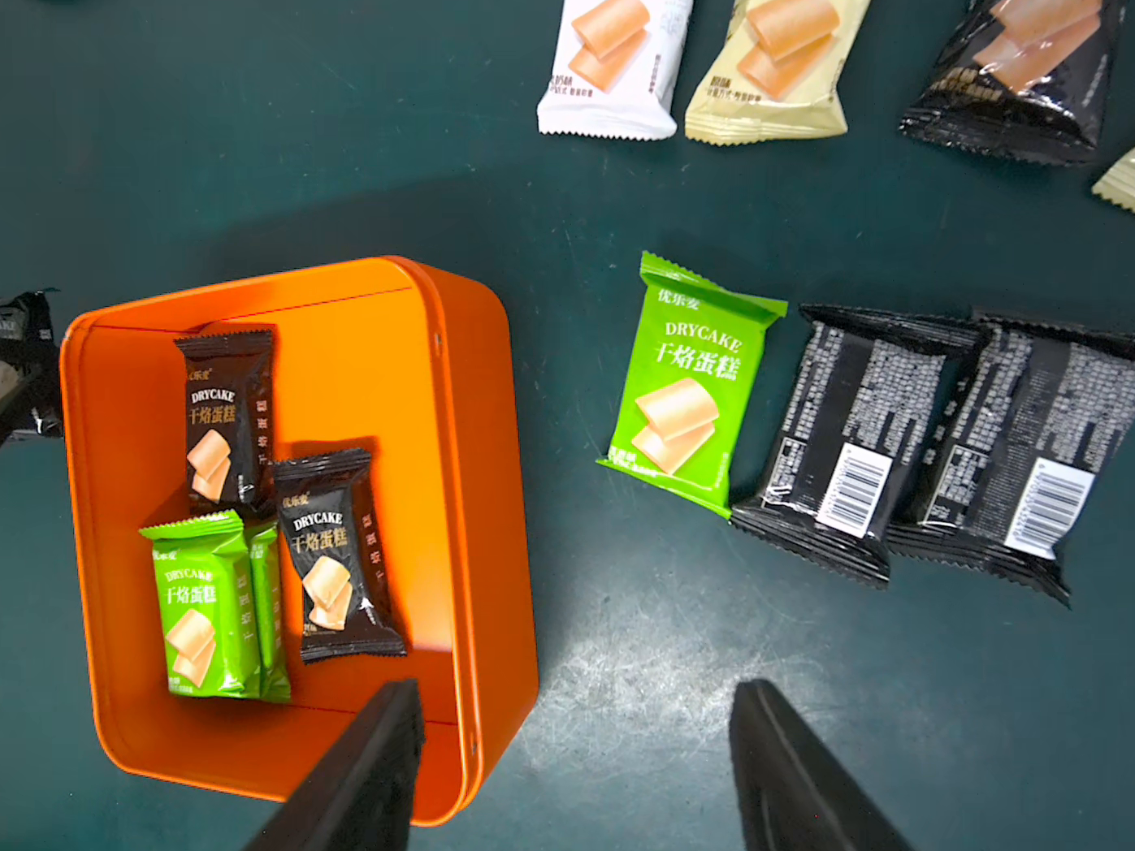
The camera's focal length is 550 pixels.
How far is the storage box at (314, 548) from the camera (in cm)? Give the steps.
Actual size: about 19.9 cm
Opposite edges: (79, 569), (524, 531)
Size in pixels = sqrt((524 - 79)^2 + (569 - 531)^2) = 447 px
Distance from the camera = focal length * actual size / size in pixels = 550 * 19.9 / 447 = 24.5 cm
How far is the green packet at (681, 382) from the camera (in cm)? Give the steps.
Actual size: about 4.3 cm
Opposite edges: (629, 368), (747, 401)
Size in pixels = sqrt((747 - 629)^2 + (401 - 368)^2) = 123 px
Distance from the camera = focal length * actual size / size in pixels = 550 * 4.3 / 123 = 19.2 cm
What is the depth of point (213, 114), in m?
0.291
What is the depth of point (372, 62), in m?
0.259
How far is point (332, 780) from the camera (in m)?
0.078
